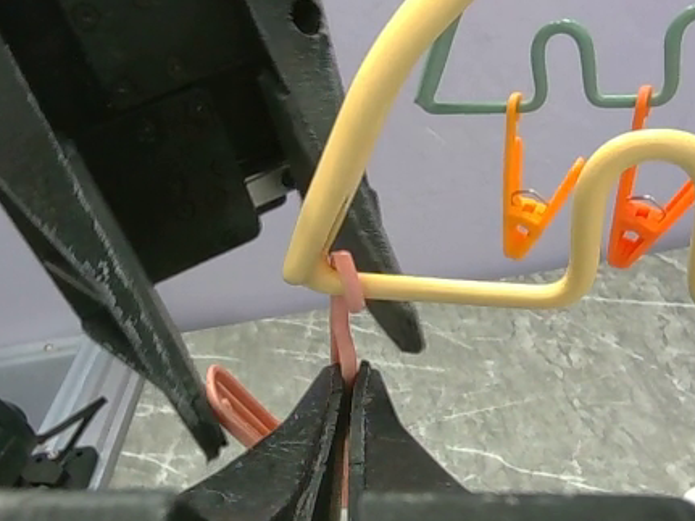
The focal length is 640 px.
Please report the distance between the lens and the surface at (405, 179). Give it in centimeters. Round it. 66
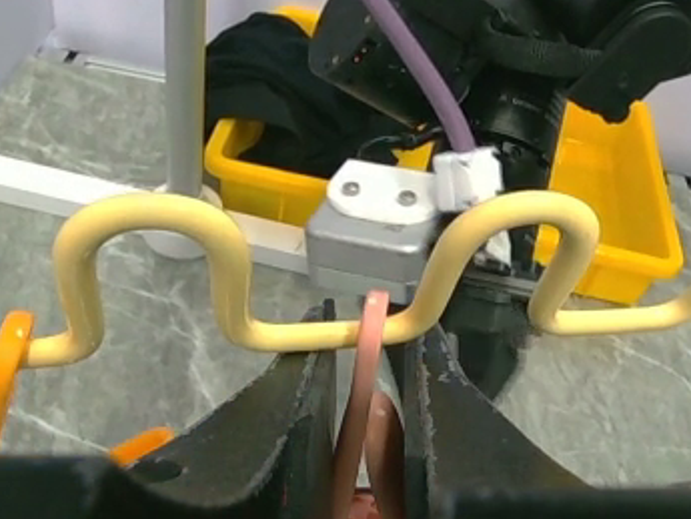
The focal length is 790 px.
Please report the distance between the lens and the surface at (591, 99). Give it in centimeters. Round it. 32
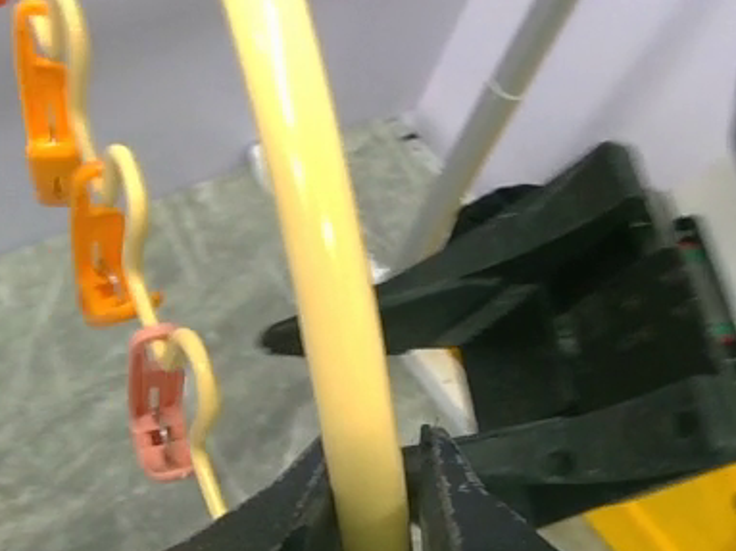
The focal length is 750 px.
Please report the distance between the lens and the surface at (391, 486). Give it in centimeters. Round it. 10
